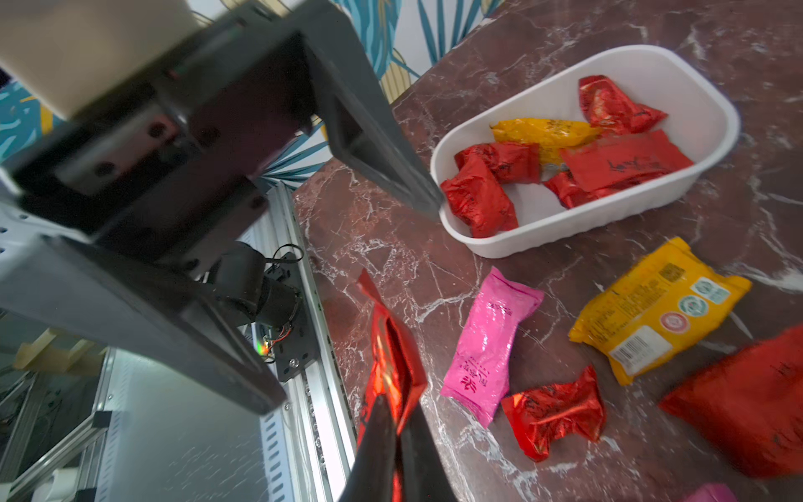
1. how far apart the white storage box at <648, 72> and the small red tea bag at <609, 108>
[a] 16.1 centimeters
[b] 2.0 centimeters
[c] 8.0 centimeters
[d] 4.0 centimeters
[d]
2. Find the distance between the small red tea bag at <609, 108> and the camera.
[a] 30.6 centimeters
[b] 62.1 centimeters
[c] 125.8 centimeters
[a]
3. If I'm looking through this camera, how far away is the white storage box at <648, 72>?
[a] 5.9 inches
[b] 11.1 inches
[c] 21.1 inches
[b]
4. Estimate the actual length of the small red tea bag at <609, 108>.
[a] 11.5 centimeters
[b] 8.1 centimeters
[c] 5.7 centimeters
[b]
